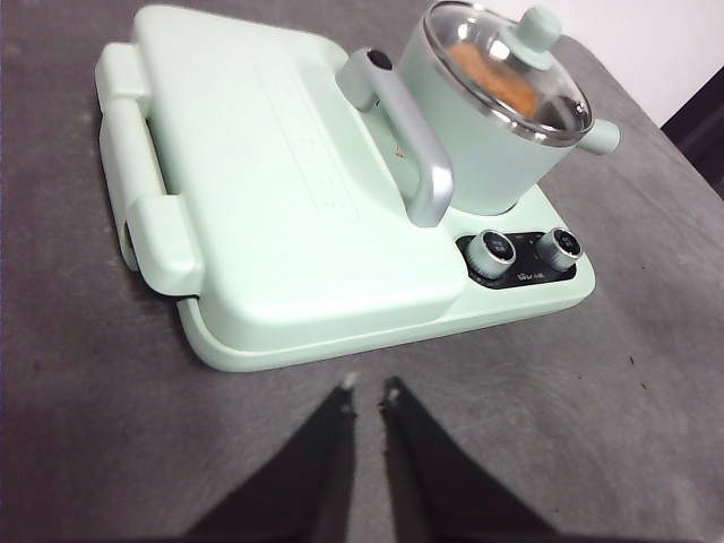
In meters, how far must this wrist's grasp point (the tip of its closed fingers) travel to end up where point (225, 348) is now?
0.158

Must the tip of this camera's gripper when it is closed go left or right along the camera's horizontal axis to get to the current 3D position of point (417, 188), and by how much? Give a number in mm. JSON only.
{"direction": "right", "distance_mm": 29}

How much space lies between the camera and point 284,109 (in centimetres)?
34.3

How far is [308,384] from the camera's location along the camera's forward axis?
1.086ft

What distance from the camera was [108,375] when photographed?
0.282 metres

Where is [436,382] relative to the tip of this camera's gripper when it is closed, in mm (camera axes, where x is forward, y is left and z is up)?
(254, -47, -52)

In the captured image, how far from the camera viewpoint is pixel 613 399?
0.453 metres

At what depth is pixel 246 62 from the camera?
35.5cm

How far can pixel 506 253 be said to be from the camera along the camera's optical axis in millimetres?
383

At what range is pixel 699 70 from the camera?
1.292 m

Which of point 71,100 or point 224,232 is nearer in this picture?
point 224,232

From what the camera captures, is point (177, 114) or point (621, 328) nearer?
point (177, 114)

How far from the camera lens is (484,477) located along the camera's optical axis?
79mm

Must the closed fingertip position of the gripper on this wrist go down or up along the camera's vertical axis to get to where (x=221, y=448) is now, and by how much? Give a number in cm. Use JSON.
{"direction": "down", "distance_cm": 6.8}

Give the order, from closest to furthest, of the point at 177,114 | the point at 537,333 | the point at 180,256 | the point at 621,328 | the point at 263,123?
the point at 180,256
the point at 177,114
the point at 263,123
the point at 537,333
the point at 621,328

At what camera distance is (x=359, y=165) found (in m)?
0.341

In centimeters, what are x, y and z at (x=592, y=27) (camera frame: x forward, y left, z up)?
(103.8, -44.5, 49.2)

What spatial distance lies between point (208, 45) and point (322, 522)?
342mm

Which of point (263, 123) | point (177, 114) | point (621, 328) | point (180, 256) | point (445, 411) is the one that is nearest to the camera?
point (180, 256)

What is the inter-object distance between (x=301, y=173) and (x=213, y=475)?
178 millimetres

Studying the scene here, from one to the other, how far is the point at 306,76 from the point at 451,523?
0.363 meters

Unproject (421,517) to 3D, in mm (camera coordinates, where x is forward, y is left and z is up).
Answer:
(78, -8, -37)

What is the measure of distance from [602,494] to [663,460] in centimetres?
8.9

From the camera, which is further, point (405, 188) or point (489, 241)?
point (489, 241)

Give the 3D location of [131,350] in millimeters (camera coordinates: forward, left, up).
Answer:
(295, 137, -45)

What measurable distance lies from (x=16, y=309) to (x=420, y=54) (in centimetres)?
30.8

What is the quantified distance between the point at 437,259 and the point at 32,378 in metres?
0.231
